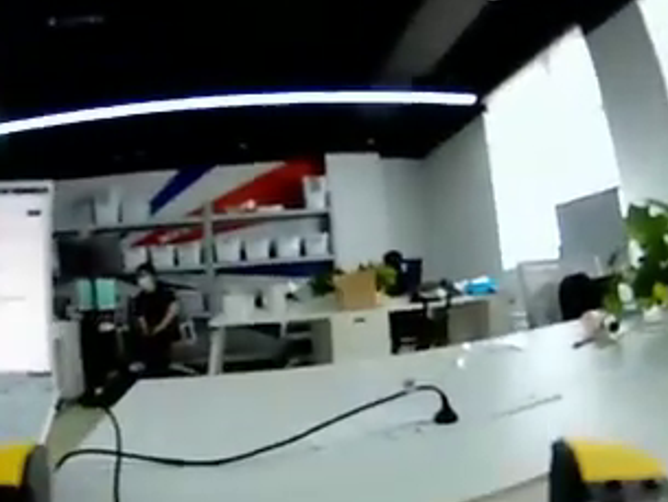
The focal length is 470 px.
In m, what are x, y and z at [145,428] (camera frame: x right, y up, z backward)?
(-0.301, -0.290, -0.660)

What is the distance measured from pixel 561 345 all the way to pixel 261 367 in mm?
3816

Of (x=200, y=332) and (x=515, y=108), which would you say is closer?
(x=515, y=108)

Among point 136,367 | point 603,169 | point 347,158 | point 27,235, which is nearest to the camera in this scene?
point 27,235

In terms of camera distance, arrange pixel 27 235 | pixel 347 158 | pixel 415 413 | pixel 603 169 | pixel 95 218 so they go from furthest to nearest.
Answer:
pixel 347 158
pixel 95 218
pixel 603 169
pixel 415 413
pixel 27 235

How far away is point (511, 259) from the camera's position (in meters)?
3.961

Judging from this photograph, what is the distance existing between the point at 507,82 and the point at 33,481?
4.329m

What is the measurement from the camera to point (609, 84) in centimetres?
251.1

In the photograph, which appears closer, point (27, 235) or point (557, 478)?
point (557, 478)

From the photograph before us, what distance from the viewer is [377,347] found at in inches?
113.68

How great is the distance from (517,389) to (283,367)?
397.8cm

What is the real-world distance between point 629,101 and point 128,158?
492.1 cm

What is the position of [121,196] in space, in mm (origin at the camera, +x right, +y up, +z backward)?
(-2386, 615, -4756)

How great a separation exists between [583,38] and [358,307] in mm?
2507

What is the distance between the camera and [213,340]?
9.957ft

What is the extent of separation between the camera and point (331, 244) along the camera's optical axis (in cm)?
505.9

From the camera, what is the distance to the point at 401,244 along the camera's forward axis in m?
5.225

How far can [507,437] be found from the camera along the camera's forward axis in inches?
20.32

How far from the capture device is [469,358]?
3.431 ft

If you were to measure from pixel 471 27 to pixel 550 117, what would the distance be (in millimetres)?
935

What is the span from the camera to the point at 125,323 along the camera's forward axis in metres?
4.105

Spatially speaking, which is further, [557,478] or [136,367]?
[136,367]

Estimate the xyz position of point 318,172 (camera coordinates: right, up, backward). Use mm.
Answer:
(-173, 911, -5254)
